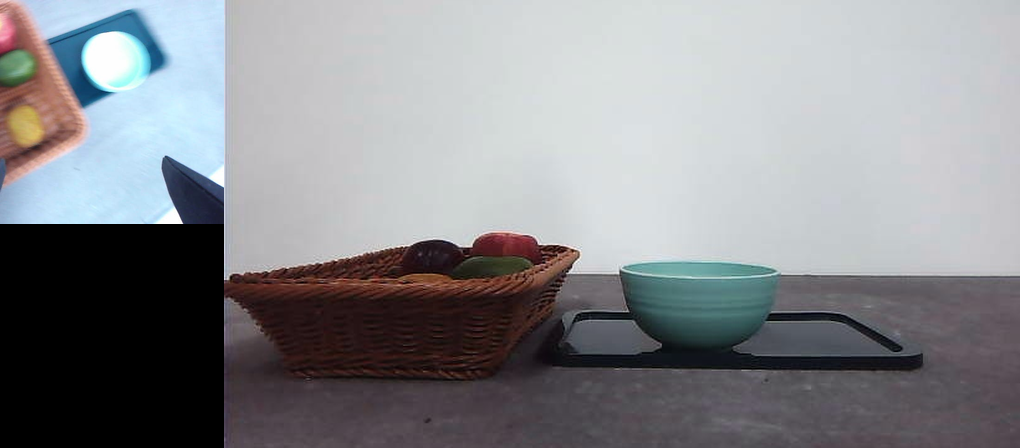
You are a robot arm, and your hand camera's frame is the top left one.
(1) Would you say the yellow-brown fruit at (25, 125) is left or right of the gripper?
Solution: left
(2) How far forward of the tool tip is the yellow-brown fruit at (25, 125), along the tool axis?
Solution: about 20.5 cm
